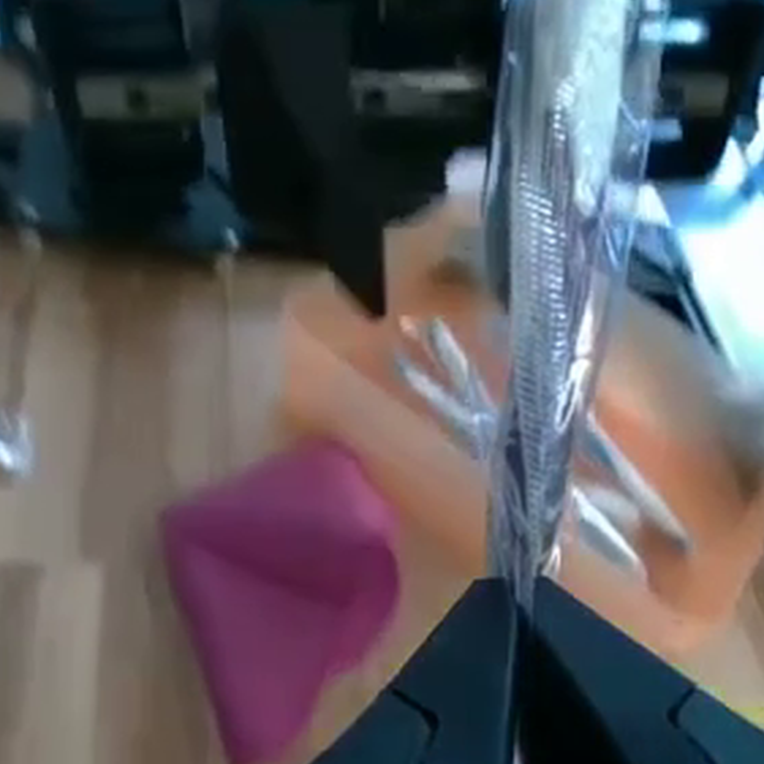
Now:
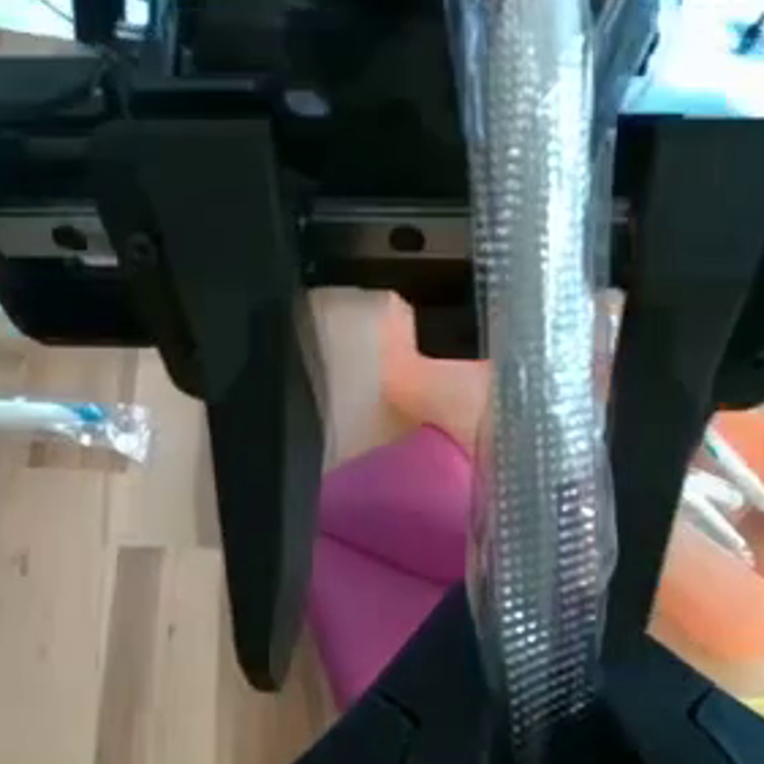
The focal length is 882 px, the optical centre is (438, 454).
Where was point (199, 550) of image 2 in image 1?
[81, 568]
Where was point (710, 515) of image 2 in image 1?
[605, 531]
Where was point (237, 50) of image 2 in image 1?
moved
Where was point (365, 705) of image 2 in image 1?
on the gripper
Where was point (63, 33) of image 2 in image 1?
out of view
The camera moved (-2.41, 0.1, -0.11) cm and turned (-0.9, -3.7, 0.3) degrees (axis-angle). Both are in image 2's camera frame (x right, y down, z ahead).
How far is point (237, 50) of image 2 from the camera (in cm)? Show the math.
Match in image 1: it moved, so can't triangulate
Depth by eye ≈ 14.5 cm
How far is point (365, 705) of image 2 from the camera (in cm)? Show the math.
Match in image 1: it moves with the camera, so can't triangulate
Depth by eye ≈ 7.0 cm
